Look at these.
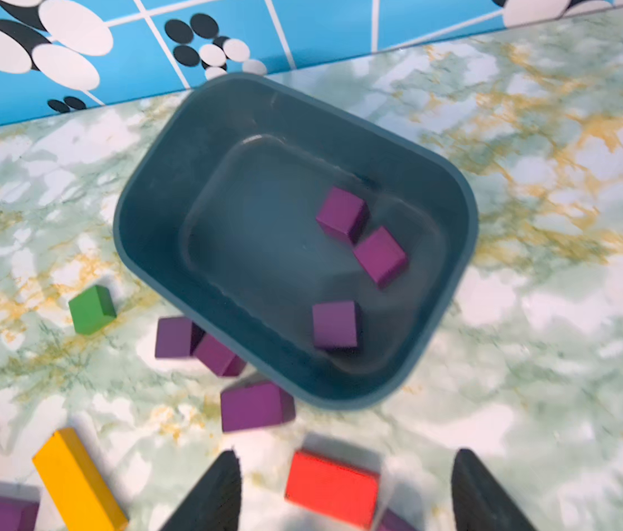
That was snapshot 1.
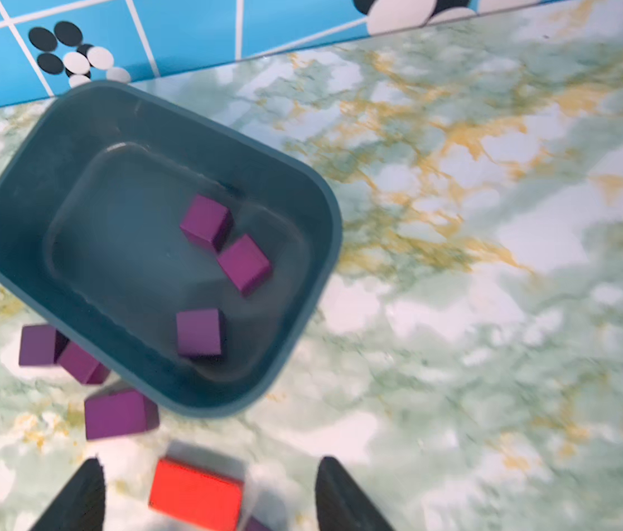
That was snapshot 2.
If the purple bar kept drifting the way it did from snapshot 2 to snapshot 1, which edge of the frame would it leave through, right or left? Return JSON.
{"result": "right"}
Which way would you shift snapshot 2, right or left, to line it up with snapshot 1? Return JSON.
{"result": "right"}
